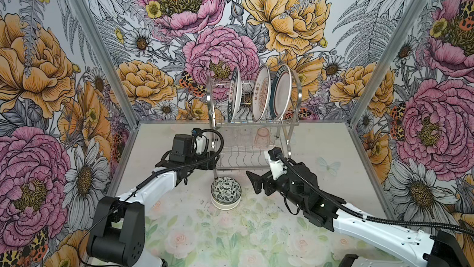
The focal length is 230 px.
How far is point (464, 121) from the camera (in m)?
0.678
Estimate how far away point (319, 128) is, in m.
1.235
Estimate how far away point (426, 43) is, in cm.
81.2
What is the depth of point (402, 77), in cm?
92.5
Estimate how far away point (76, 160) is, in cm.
82.4
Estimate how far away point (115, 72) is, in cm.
104.0
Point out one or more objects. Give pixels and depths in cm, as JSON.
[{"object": "pink patterned bowl", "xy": [225, 189], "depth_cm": 92.4}, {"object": "pink drinking glass", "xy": [261, 137], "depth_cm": 103.1}, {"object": "cream white bowl", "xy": [231, 206], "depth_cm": 86.1}]
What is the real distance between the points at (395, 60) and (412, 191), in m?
0.543
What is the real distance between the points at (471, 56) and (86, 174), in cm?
131.9
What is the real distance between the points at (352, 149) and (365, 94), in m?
0.279
